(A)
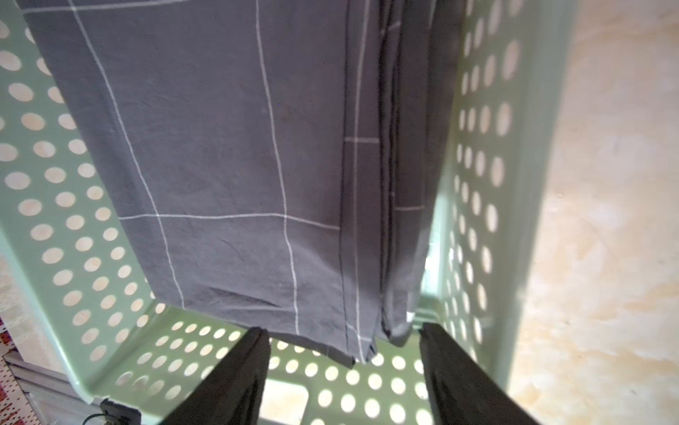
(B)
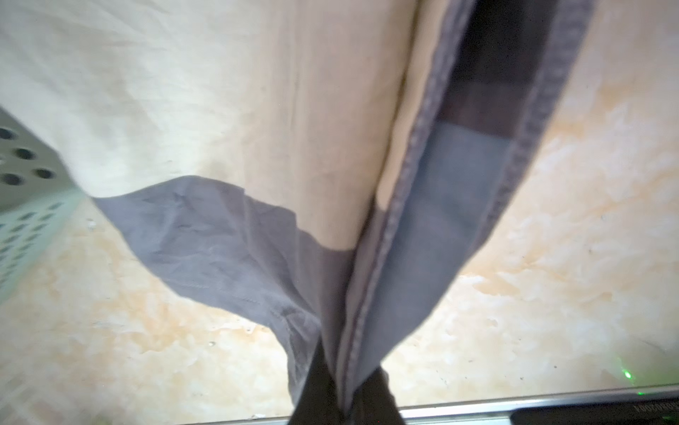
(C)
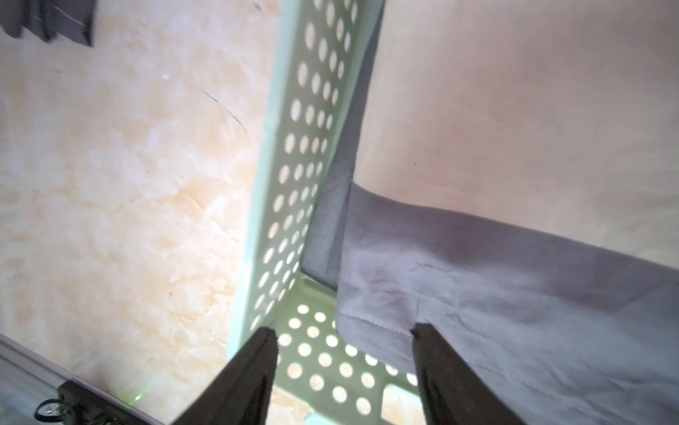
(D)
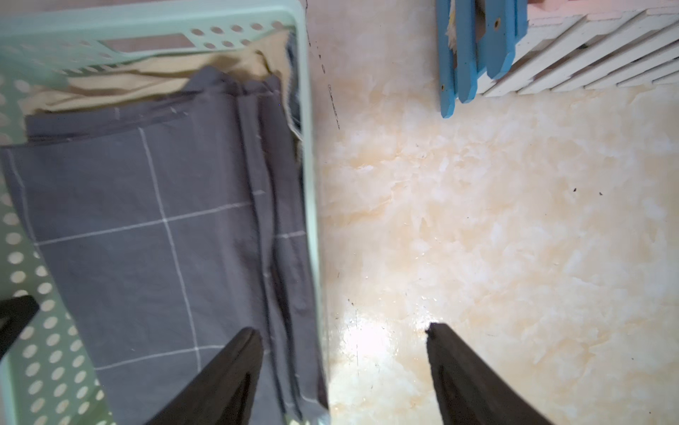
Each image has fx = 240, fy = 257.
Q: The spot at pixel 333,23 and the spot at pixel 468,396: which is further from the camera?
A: the spot at pixel 333,23
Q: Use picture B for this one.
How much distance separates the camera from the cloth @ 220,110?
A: ~0.139m
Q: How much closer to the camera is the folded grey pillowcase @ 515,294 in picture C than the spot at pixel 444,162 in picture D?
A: 0.127m
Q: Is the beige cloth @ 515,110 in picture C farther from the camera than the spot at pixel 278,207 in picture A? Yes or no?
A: no
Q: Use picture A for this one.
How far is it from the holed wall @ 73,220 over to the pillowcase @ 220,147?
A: ~0.118m
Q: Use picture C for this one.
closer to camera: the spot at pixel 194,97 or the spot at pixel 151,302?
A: the spot at pixel 194,97
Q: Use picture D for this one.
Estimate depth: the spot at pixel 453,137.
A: ~0.239m
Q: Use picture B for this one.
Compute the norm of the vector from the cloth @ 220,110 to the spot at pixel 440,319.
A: ~0.201m
